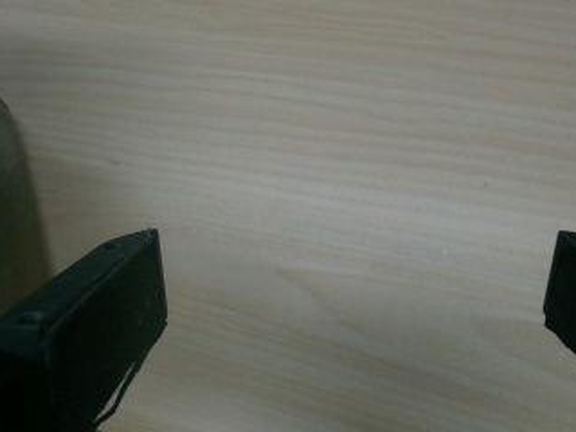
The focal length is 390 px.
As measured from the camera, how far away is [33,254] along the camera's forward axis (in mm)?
200

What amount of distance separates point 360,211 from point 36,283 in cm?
15.6

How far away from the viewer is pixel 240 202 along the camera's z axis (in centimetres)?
19.8

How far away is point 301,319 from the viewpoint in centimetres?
16.7

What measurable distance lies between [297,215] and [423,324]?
0.075m

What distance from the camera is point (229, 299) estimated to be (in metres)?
0.176

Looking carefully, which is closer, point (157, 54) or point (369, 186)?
point (369, 186)

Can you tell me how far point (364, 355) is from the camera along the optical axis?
6.16 inches

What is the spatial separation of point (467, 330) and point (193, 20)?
257 millimetres

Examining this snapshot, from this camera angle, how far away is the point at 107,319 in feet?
0.228

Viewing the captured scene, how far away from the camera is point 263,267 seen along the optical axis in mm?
177

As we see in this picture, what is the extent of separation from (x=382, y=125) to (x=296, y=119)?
0.048 meters

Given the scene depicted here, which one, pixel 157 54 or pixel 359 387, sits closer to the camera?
pixel 359 387

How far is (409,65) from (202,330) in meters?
0.184

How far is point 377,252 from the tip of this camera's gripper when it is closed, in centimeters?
6.9

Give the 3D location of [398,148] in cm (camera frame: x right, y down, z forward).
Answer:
(5.8, -3.5, 20.1)

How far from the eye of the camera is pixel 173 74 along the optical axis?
250mm

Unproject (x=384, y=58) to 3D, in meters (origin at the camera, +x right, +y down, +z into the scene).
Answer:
(0.059, -0.096, 0.233)

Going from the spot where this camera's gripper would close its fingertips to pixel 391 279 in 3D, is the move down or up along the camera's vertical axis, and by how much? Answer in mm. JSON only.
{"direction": "down", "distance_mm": 22}

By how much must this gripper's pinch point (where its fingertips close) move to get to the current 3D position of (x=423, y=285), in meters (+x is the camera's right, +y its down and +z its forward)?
(0.042, 0.024, 0.054)

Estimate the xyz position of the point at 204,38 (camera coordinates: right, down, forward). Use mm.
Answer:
(-55, -117, 263)

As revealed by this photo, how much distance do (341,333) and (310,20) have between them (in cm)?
20.3

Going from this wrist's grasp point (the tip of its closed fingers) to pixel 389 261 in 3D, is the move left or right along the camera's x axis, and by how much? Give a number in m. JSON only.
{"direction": "right", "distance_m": 0.028}

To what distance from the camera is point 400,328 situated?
15.9 centimetres

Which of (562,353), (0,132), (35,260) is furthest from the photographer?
(0,132)

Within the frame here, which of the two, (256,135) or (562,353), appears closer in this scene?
(562,353)

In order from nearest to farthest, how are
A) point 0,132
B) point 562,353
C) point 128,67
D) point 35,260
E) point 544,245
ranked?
point 562,353
point 544,245
point 35,260
point 0,132
point 128,67
